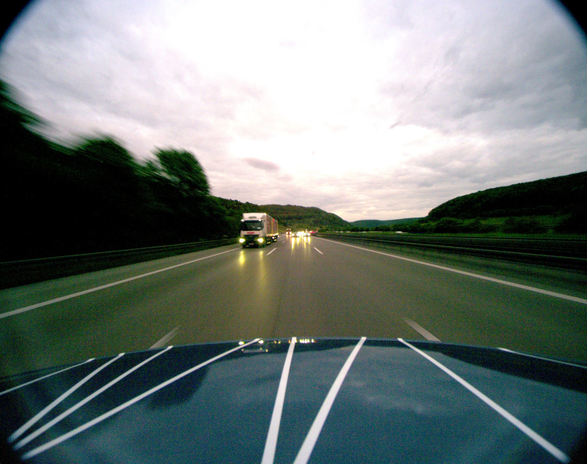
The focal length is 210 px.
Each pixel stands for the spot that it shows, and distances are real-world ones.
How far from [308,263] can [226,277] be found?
457 centimetres

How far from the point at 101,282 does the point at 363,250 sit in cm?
1641

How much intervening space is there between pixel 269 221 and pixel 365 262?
16061mm

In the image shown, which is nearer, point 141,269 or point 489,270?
point 489,270

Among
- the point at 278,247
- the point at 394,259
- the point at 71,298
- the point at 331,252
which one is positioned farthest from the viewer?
the point at 278,247

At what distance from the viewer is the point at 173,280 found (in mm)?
7558

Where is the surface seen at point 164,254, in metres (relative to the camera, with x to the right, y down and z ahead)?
(-11.16, 1.76, 17.62)

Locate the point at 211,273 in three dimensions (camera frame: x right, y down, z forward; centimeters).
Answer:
(-352, 166, 873)

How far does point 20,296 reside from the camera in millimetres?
5996

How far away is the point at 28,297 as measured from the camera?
5.81 m

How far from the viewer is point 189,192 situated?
980 inches

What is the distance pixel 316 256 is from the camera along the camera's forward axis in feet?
45.6

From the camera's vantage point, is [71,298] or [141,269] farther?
[141,269]

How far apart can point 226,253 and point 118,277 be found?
30.2 ft

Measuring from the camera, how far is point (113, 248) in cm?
1468

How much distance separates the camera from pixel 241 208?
55.8 meters

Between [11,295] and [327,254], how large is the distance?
14015 mm

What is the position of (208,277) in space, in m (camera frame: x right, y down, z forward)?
(-3.32, 1.66, 7.93)

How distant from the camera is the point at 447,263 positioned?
32.8 feet

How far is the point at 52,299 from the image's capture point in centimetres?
554

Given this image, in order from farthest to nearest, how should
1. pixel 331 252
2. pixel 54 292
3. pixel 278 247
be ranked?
pixel 278 247 > pixel 331 252 > pixel 54 292

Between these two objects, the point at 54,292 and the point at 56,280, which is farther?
the point at 56,280

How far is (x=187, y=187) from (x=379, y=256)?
23141 millimetres
